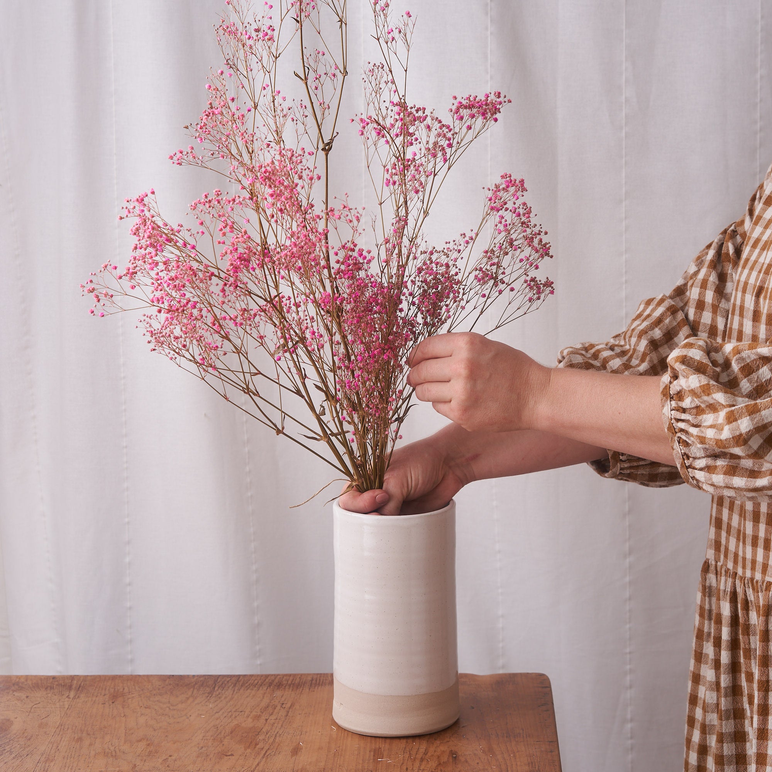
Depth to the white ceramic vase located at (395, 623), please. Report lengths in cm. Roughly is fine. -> 107 centimetres or so.
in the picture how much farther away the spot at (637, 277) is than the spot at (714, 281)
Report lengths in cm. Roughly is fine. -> The spot at (637, 277) sits 37 centimetres further back.
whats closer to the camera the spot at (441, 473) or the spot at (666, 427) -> That would be the spot at (666, 427).
